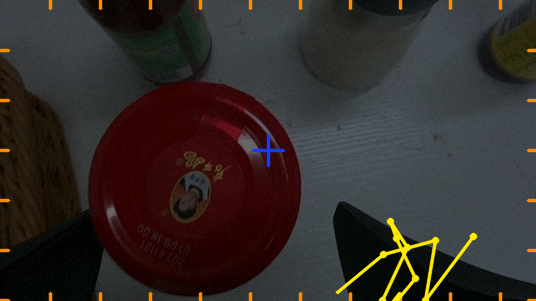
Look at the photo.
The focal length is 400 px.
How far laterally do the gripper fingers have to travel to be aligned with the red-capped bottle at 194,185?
Left by 6 millimeters.
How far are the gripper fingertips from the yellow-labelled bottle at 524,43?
194 millimeters.
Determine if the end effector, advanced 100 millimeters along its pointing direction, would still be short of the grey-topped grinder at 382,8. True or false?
False.
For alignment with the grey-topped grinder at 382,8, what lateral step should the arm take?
Right by 65 millimeters.
